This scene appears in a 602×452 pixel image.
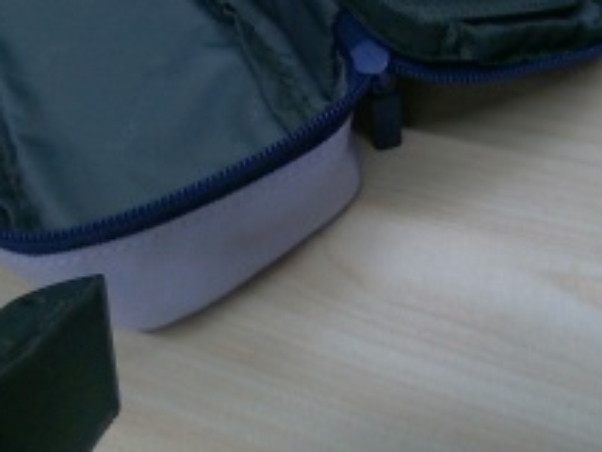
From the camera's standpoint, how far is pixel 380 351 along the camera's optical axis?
0.164 metres

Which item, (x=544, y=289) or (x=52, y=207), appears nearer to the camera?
(x=544, y=289)

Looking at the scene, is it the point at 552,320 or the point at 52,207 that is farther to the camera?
the point at 52,207

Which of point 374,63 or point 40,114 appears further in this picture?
point 40,114

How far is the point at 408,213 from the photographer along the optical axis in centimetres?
18.6

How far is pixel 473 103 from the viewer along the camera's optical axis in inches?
8.04

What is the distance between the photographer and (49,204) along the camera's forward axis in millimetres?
199

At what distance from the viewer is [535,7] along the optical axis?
0.563 feet

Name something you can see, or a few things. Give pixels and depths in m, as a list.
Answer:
- pouch (108, 114): 0.217 m

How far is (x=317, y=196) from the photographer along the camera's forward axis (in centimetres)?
17.3

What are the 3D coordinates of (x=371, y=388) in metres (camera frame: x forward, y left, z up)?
(0.159, -0.019, -0.043)

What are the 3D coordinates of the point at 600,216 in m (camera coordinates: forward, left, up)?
(0.174, -0.089, 0.003)

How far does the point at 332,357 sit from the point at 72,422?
99 millimetres

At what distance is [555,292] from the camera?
0.540 feet

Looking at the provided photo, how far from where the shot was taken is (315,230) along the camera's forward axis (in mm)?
188

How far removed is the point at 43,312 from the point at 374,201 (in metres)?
0.128

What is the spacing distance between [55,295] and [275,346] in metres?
0.098

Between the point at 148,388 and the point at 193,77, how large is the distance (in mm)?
109
